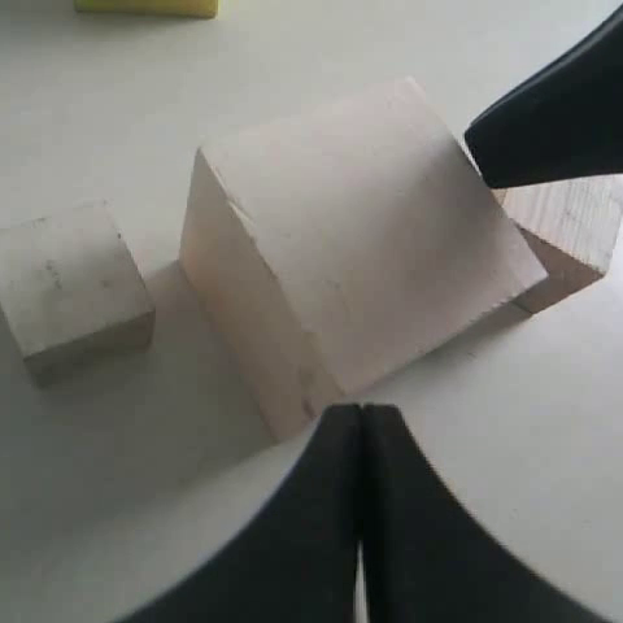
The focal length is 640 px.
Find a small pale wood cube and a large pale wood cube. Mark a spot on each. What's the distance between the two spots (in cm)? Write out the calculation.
Small pale wood cube: pixel (64, 290), depth: about 18.8 cm
Large pale wood cube: pixel (344, 242), depth: about 17.7 cm
Offset in the image plane: about 8.3 cm
Depth offset = 18.8 - 17.7 = 1.1 cm
Distance = sqrt(offset in the image plane^2 + depth offset^2) = sqrt(8.3^2 + 1.1^2) = 8.4 cm
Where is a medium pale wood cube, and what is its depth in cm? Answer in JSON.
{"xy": [571, 234], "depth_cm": 24.8}
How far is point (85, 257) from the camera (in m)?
0.193
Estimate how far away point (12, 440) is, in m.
0.203
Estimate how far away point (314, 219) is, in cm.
17.7
